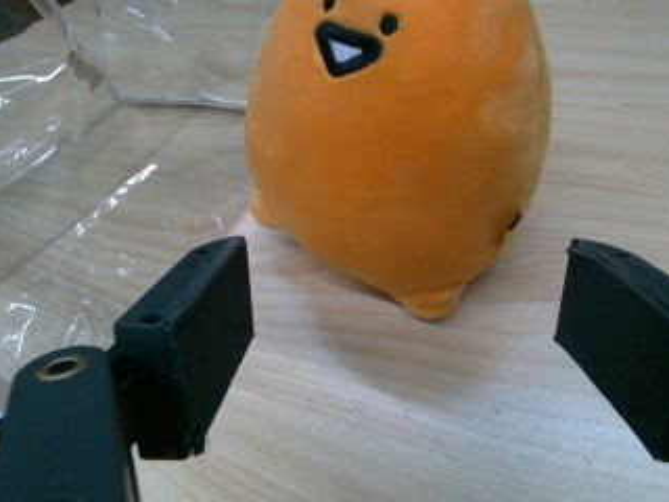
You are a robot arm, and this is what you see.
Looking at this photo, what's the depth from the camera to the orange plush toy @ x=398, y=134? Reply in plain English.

I'd say 135 mm.

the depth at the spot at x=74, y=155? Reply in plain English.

About 353 mm from the camera.

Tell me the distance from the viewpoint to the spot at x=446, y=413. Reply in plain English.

Looks like 168 mm.

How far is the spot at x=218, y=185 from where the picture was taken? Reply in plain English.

The spot at x=218, y=185 sits about 293 mm away.

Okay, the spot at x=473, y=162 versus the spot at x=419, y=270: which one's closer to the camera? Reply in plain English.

Should be the spot at x=473, y=162.

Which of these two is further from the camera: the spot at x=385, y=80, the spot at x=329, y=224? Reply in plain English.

The spot at x=329, y=224 is deeper.

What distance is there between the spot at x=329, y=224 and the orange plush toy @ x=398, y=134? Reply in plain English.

roughly 43 mm

